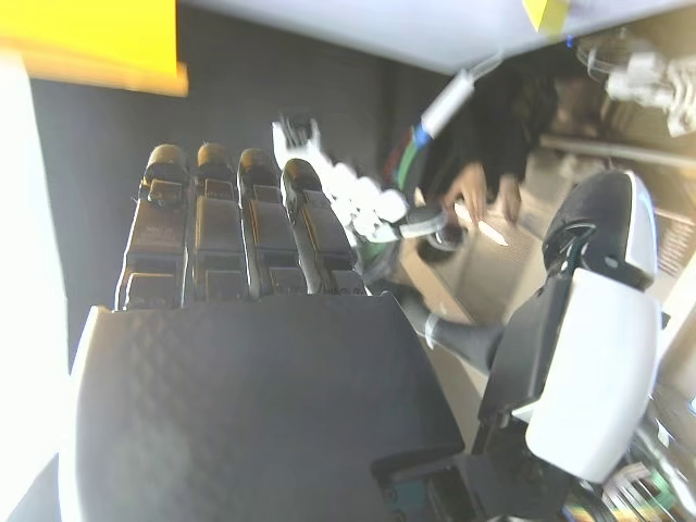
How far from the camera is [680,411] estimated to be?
31.1 centimetres
